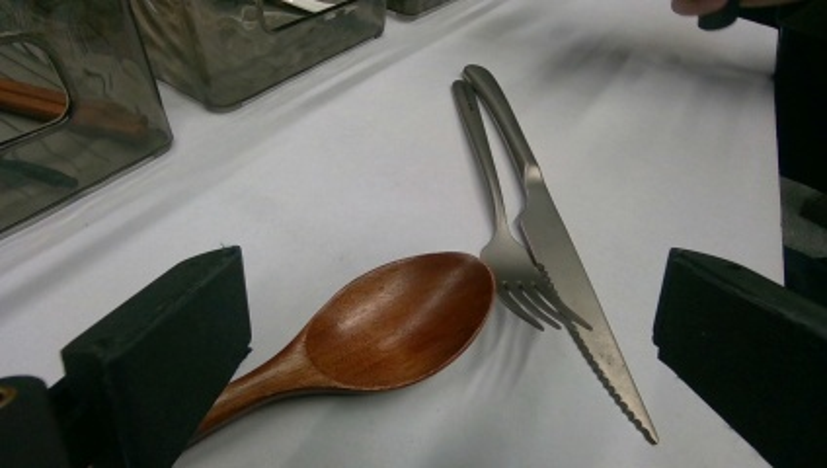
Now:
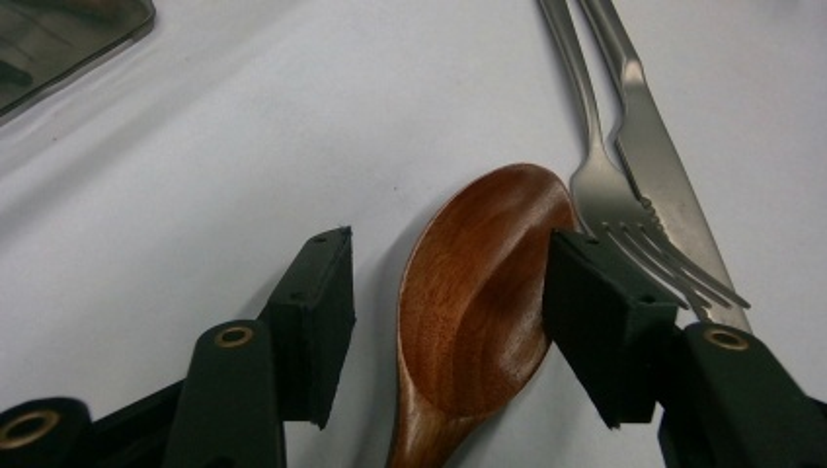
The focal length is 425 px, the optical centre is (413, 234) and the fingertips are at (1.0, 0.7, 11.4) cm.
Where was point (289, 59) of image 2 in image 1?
[268, 169]
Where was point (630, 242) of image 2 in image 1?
[525, 296]
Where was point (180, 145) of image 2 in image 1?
[179, 228]
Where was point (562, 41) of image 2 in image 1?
[479, 153]
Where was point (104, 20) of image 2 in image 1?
[135, 144]
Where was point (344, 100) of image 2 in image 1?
[307, 196]
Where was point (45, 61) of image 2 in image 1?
[89, 171]
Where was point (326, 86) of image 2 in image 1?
[295, 187]
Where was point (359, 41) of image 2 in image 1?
[323, 156]
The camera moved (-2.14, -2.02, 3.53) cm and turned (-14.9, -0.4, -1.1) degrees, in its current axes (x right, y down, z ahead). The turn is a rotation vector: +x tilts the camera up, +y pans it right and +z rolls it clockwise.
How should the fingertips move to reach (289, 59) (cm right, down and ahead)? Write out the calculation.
Match in image 1: (268, 169)
Lens distortion: small
Corrected for the turn = (268, 169) rotated by (14.9, 0.4, 1.1) degrees = (262, 46)
Shift in x = 262 − 289 = -27 px
Pixels from centre = 262 − 413 = -151 px
Depth = (focal length × move right − pixels from centre × move ahead) ÷ shift = (425 × (-2.14) − (-151) × 3.53) ÷ (-27) = (-909.5 − (-533.03)) ÷ (-27) = -376.47 ÷ (-27) = 13.9 cm
Right of the camera = (x − centre x) × depth ÷ focal length = (289 − 413) × 13.9 ÷ 425 = -4.1 cm
Down from the camera = (y − centre y) × depth ÷ focal length = (59 − 234) × 13.9 ÷ 425 = -5.7 cm
From the fingertips = (right, down, depth) − fingertips = (-4.1, -5.7, 13.9) − (1.0, 0.7, 11.4) = (-5.1, -6.4, 2.5) cm
Between the fingers? no
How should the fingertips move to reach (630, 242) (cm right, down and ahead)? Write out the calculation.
Match in image 1: (525, 296)
Lens distortion: small
Corrected for the turn = (525, 296) rotated by (14.9, 0.4, 1.1) degrees = (528, 187)
Shift in x = 528 − 630 = -102 px
Pixels from centre = 528 − 413 = 115 px
Depth = (focal length × move right − pixels from centre × move ahead) ÷ shift = (425 × (-2.14) − 115 × 3.53) ÷ (-102) = (-909.5 − 405.95) ÷ (-102) = -1315.45 ÷ (-102) = 12.9 cm
Right of the camera = (x − centre x) × depth ÷ focal length = (630 − 413) × 12.9 ÷ 425 = 6.6 cm
Down from the camera = (y − centre y) × depth ÷ focal length = (242 − 234) × 12.9 ÷ 425 = 0.2 cm
From the fingertips = (right, down, depth) − fingertips = (6.6, 0.2, 12.9) − (1.0, 0.7, 11.4) = (5.6, -0.5, 1.5) cm
Between the fingers? no
